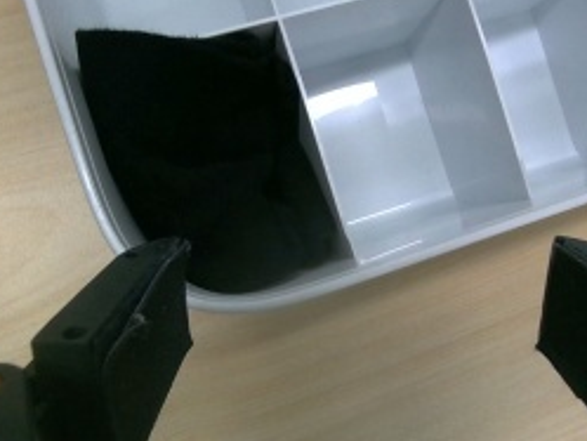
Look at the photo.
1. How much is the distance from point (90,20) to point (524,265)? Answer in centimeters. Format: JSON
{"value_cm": 20.0}
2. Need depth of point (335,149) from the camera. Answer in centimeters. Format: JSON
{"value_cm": 21.0}
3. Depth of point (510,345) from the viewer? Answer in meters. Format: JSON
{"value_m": 0.218}
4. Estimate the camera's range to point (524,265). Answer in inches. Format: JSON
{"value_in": 8.7}
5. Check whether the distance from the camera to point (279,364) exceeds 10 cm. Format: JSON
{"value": true}
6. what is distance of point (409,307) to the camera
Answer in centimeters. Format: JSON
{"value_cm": 21.3}
